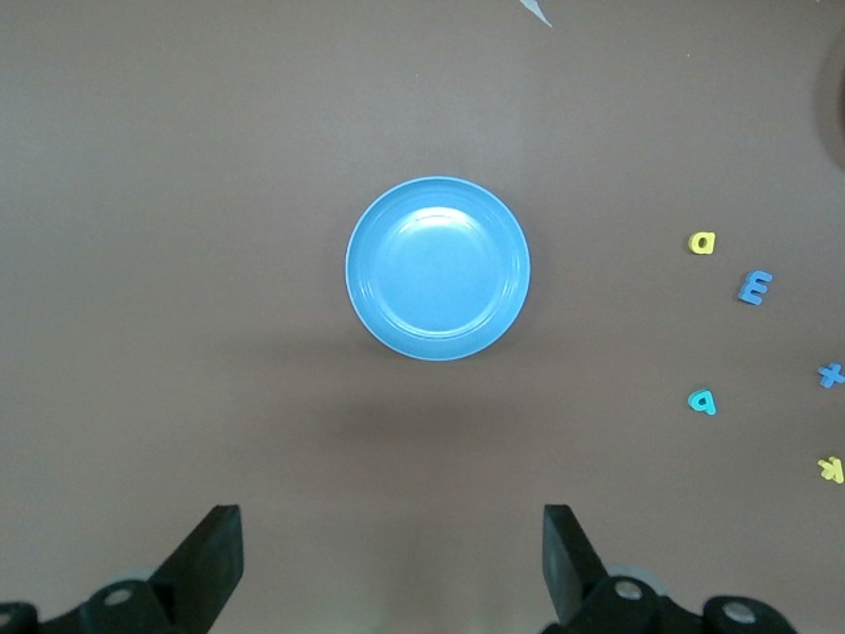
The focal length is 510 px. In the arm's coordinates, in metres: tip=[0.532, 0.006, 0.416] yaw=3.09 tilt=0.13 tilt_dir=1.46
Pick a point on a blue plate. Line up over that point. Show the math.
Blue plate: pixel (437, 268)
Spot straight below the gripper: (420, 298)
Offset right in the picture ≈ 0.019 m
Offset up in the picture ≈ 0.032 m
Picture right, in the arm's axes = (cos(yaw), sin(yaw)) = (cos(3.09), sin(3.09)) = (-0.999, 0.052)
Picture up, in the arm's axes = (-sin(yaw), cos(yaw)) = (-0.052, -0.999)
Move = offset right × picture right + offset up × picture up = 0.019 × (-0.999, 0.052) + 0.032 × (-0.052, -0.999) = (-0.021, -0.031) m
Target = tip + move = (0.532, 0.006) + (-0.021, -0.031) = (0.511, -0.025) m
Length of the move = √((-0.021)² + (-0.031)²) = 0.037 m
Already lined up (within 0.02 m)? 0.037 ≥ 0.02, so no
